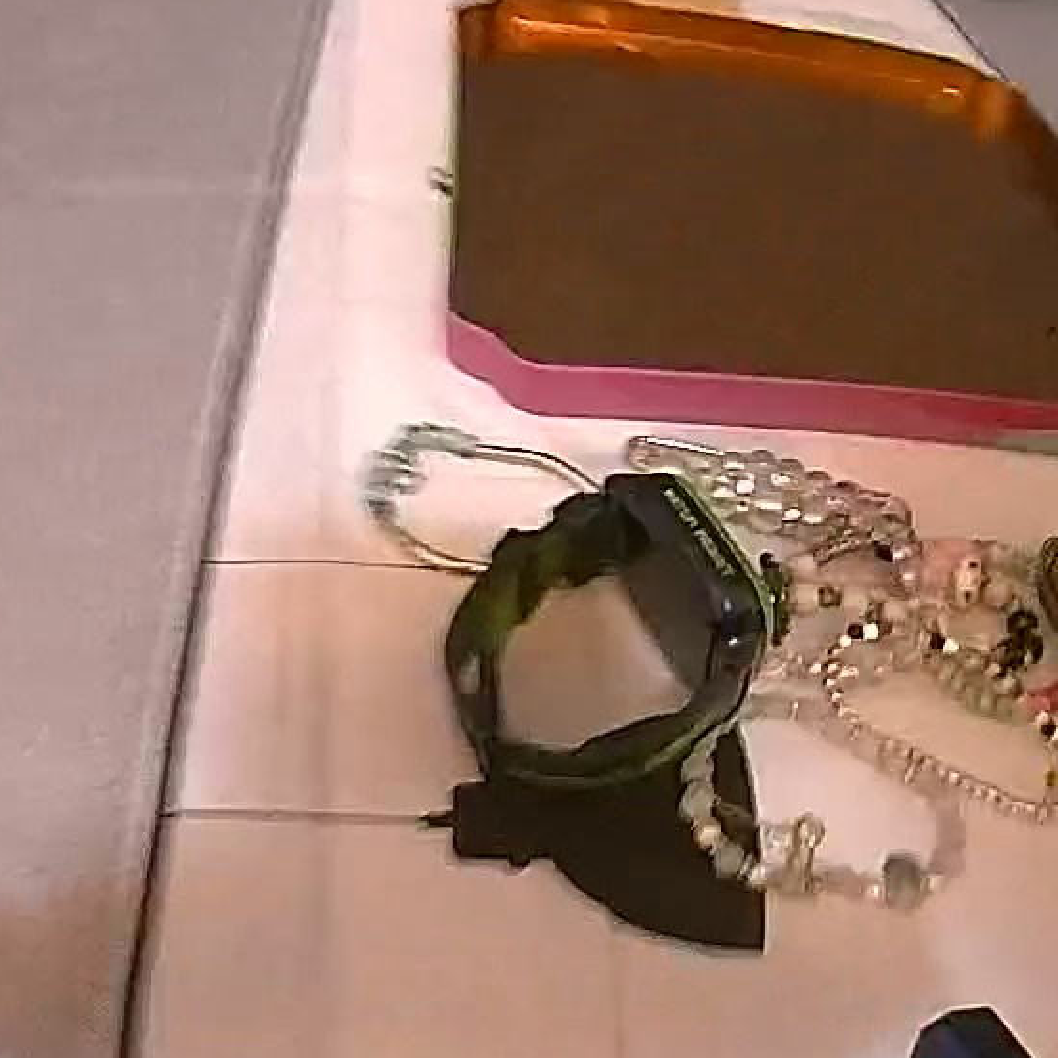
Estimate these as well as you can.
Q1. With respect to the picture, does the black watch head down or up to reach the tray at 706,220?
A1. up

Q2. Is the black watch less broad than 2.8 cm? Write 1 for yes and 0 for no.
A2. 0

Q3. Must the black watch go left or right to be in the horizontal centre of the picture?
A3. left

